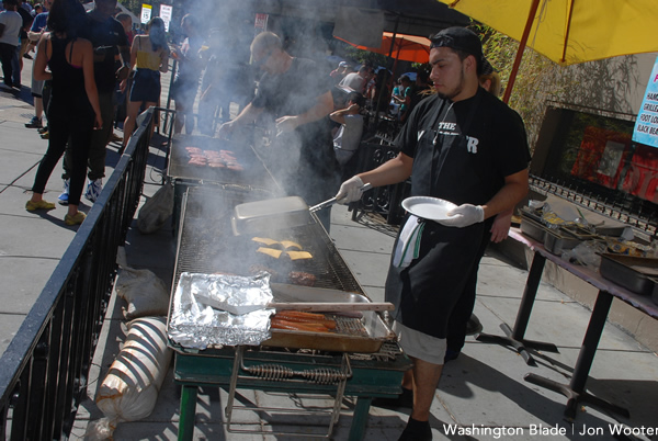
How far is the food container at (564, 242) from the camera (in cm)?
398.0
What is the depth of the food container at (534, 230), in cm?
428.5
